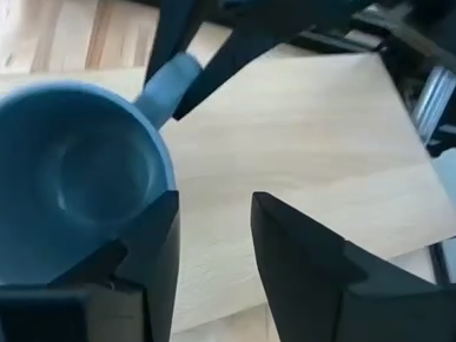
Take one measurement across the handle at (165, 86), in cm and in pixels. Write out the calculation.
Actual size ≈ 1.5 cm
Edge pixels: (152, 77), (182, 97)
Apparent size = √((182 - 152)² + (97 - 77)²) = 36 px
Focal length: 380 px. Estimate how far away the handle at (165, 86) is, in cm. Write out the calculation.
Depth = focal length × actual size / apparent size = 380 × 1.5 / 36 = 15.8 cm
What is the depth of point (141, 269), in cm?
6.2
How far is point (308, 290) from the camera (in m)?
0.069
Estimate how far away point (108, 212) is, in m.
0.186
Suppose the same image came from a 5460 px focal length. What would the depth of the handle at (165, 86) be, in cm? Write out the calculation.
Depth = focal length × actual size / apparent size = 5460 × 1.5 / 36 = 227.5 cm
